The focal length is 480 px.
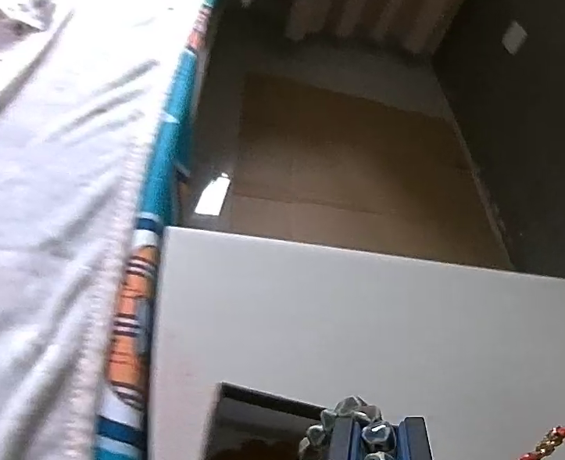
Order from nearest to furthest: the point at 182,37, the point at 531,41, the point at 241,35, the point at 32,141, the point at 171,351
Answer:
1. the point at 171,351
2. the point at 32,141
3. the point at 182,37
4. the point at 531,41
5. the point at 241,35

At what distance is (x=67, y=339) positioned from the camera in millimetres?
276

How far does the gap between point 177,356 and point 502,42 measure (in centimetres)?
142.6

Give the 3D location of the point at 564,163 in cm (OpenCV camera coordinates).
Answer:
(64.8, -17.7, 98.5)

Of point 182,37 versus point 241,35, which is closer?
point 182,37

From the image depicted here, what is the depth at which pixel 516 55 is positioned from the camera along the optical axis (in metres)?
1.232

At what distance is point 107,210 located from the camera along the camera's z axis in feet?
1.162

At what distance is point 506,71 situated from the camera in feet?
4.177

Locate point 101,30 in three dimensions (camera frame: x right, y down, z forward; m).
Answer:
(-0.230, -0.249, 0.529)

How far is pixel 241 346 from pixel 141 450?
0.095m

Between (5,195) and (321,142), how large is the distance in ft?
3.195

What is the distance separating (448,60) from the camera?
5.323ft

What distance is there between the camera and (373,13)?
1542 millimetres

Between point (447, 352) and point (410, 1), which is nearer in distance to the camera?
point (447, 352)

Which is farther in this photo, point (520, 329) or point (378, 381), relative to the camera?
point (520, 329)

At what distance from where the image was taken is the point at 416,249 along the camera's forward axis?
1066 millimetres

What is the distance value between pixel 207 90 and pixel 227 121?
0.454 feet

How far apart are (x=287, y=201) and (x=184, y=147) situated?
22.20 inches

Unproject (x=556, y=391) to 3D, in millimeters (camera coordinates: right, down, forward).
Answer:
(232, 134, 345)

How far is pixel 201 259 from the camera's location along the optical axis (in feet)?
1.143

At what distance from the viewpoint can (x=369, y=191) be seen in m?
1.160

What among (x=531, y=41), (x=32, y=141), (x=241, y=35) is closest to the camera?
(x=32, y=141)

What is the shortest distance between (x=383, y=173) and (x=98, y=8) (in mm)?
849
